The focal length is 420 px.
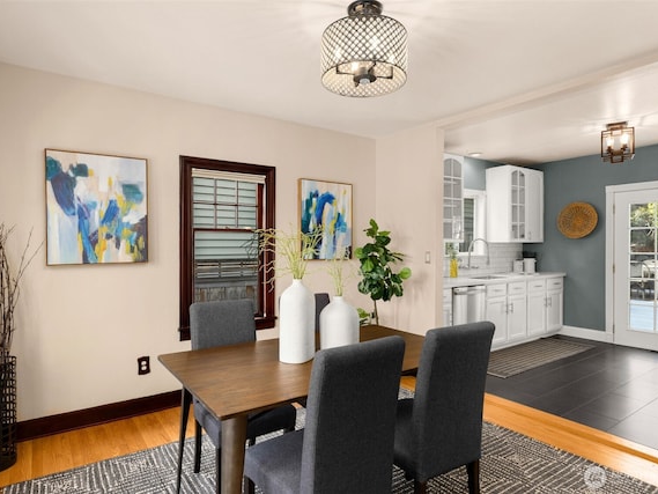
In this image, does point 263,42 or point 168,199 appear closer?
point 263,42

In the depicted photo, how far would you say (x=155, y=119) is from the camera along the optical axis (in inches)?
129

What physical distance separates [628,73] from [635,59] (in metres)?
0.14

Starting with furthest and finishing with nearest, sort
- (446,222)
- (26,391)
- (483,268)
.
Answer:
(483,268), (446,222), (26,391)

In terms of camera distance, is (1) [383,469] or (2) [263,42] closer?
(1) [383,469]

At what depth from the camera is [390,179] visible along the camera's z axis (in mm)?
4562

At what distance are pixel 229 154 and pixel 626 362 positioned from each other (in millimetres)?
4817

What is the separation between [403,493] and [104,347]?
227 centimetres

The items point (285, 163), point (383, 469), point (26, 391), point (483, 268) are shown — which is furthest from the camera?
point (483, 268)

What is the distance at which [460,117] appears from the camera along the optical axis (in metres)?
3.79

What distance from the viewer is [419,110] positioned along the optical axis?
146 inches

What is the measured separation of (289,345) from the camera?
6.66ft

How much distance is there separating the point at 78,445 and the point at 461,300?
3.88 meters

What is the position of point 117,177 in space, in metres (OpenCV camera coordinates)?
(-1.56, -0.51, 3.08)

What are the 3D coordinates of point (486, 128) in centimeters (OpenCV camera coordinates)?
(162, -122, 441)

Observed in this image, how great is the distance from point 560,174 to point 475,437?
17.8ft

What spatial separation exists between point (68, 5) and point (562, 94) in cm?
320

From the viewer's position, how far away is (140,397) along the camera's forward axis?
324cm

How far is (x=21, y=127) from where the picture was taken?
276cm

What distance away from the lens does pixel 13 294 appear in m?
2.70

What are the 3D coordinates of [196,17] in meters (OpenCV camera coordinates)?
(-0.69, -1.19, 2.18)

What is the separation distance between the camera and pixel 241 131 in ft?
12.3

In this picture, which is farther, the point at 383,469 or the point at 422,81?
the point at 422,81
